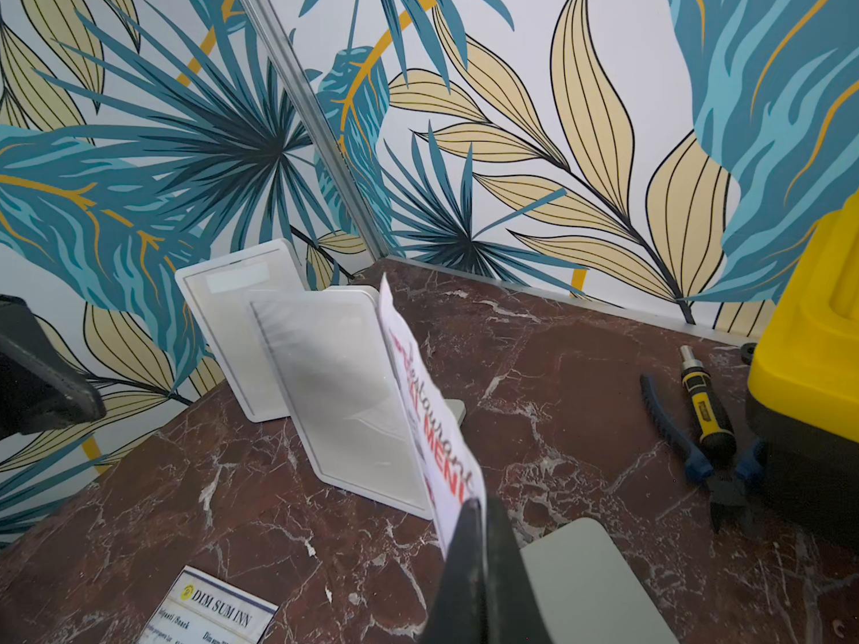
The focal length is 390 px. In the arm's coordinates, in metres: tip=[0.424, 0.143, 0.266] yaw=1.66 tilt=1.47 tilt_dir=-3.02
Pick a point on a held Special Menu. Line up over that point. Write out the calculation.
Held Special Menu: at (434, 434)
Going straight down, the gripper lands at: (482, 518)
Offset right in the image ≈ -0.011 m
Offset up in the image ≈ 0.018 m
Image right, in the arm's axes = (cos(yaw), sin(yaw)) = (cos(1.66), sin(1.66)) = (-0.089, 0.996)
Image up, in the arm's axes = (-sin(yaw), cos(yaw)) = (-0.996, -0.089)
Move = offset right · image right + offset up · image up = -0.011 · (-0.089, 0.996) + 0.018 · (-0.996, -0.089) = (-0.017, -0.013) m
Target = tip + move = (0.424, 0.143) + (-0.017, -0.013) = (0.407, 0.130) m
Distance to move = √((-0.017)² + (-0.013)²) = 0.021 m
Already lined up (within 0.02 m)? 0.021 ≥ 0.02, so no
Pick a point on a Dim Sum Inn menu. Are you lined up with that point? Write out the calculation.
Dim Sum Inn menu: at (218, 609)
Going straight down, the gripper lands at: (482, 518)
Offset right in the image ≈ -0.331 m
Offset up in the image ≈ 0.105 m (measured in the arm's xy plane; from this camera angle, the point appears below the landing spot)
Image right, in the arm's axes = (cos(yaw), sin(yaw)) = (cos(1.66), sin(1.66)) = (-0.089, 0.996)
Image up, in the arm's axes = (-sin(yaw), cos(yaw)) = (-0.996, -0.089)
Move = offset right · image right + offset up · image up = -0.331 · (-0.089, 0.996) + 0.105 · (-0.996, -0.089) = (-0.075, -0.339) m
Target = tip + move = (0.424, 0.143) + (-0.075, -0.339) = (0.349, -0.196) m
Distance to move = √((-0.075)² + (-0.339)²) = 0.347 m
Lined up (within 0.02 m)? 0.347 ≥ 0.02, so no
